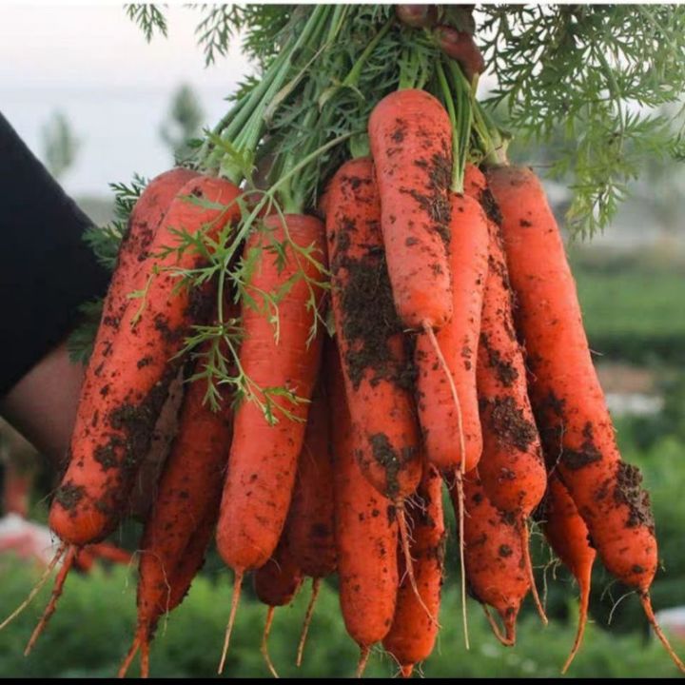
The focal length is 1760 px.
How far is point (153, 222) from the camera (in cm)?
86.8
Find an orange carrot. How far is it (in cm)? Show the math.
Position in the image: (572, 387)
Edges: (503, 166), (682, 669)
Apparent span = √((682 − 503)² + (669 − 166)²) = 534 px
Physical span ≈ 26.2 cm
Depth = focal length × physical span / apparent span = 1760 × 26.2 / 534 = 86.4 cm
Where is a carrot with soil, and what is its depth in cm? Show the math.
Position in the image: (372, 341)
Edges: (345, 166), (414, 588)
Apparent span = √((414 − 345)² + (588 − 166)²) = 428 px
Physical span ≈ 19.6 cm
Depth = focal length × physical span / apparent span = 1760 × 19.6 / 428 = 80.6 cm
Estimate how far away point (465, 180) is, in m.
0.852
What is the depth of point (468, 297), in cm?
82.2
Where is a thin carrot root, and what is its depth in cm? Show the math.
Position in the image: (462, 561)
Edges: (457, 472), (468, 649)
Apparent span = √((468 − 457)² + (649 − 472)²) = 177 px
Physical span ≈ 7.9 cm
Depth = focal length × physical span / apparent span = 1760 × 7.9 / 177 = 78.6 cm
